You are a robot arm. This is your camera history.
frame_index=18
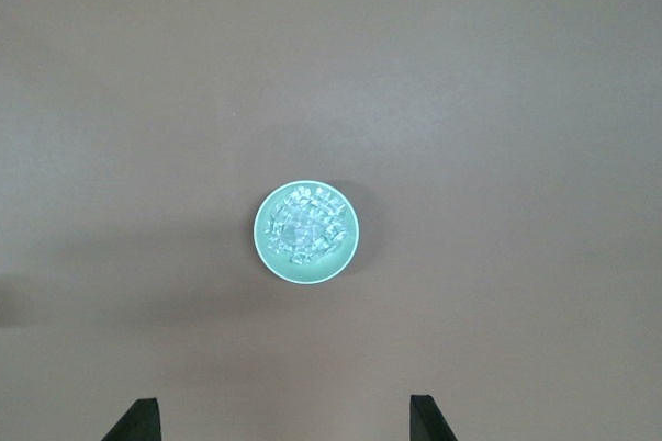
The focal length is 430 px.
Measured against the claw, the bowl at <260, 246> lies left.
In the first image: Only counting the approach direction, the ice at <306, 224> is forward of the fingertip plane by four hundred ten millimetres.
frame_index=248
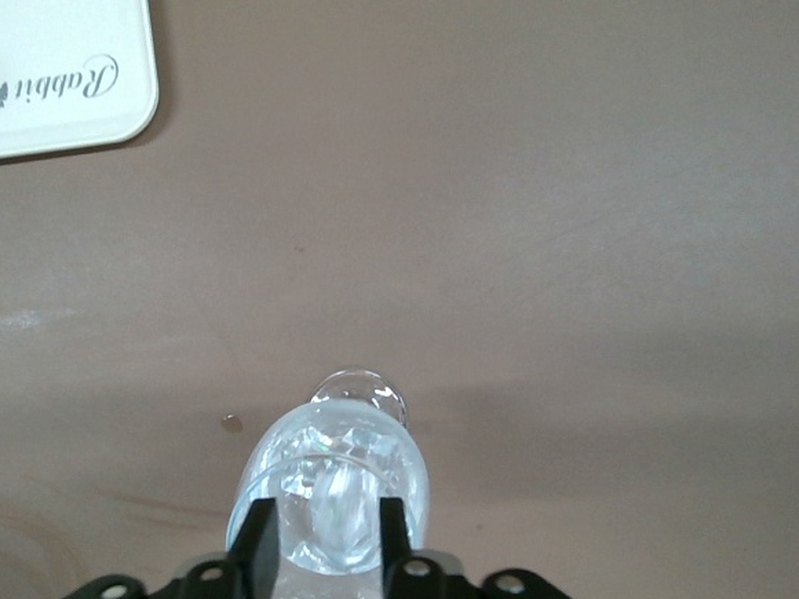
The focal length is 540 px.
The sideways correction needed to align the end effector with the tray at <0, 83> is two hundred thirty-eight millimetres left.
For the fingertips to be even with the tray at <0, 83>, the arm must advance two hundred thirty-one millimetres.
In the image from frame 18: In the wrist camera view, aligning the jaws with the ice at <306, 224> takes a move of six millimetres right and forty-six millimetres up.
